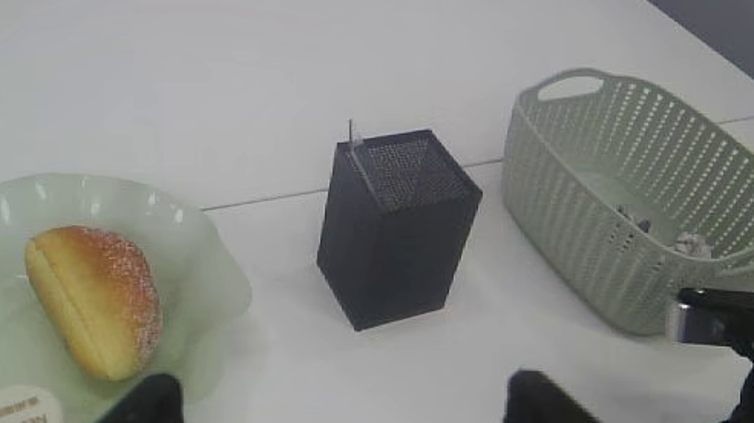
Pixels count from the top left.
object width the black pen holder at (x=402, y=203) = 9 centimeters
